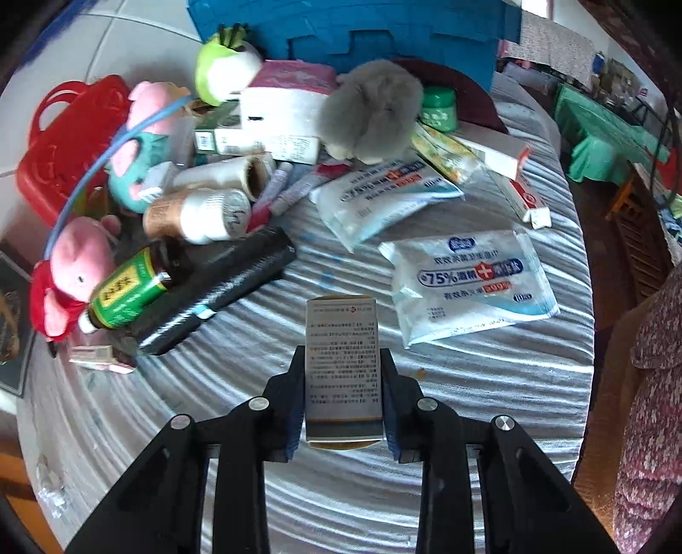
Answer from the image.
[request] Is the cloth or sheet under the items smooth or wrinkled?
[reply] It is wrinkled, with many creases running across it.
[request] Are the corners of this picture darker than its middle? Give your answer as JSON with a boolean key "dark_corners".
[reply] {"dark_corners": true}
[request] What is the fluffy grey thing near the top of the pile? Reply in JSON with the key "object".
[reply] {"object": "a fluffy pom-pom or plush toy"}
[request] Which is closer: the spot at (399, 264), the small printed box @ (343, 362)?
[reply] The small printed box @ (343, 362)
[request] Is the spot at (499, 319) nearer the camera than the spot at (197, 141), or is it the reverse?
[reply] The spot at (499, 319)
